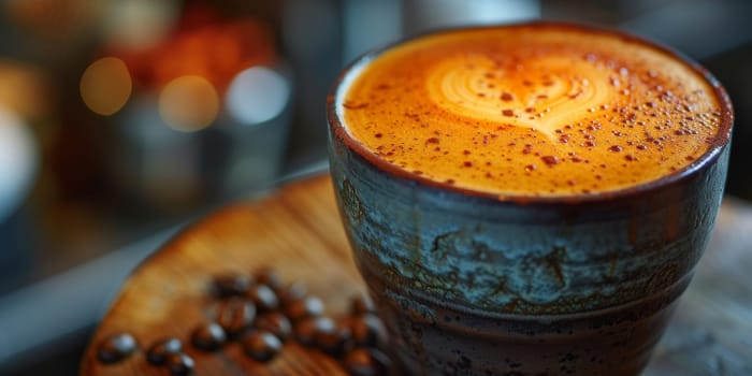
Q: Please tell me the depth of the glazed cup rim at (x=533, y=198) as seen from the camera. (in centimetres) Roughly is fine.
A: Approx. 27 cm.
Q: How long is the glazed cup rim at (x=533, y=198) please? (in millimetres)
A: Approx. 85 mm.
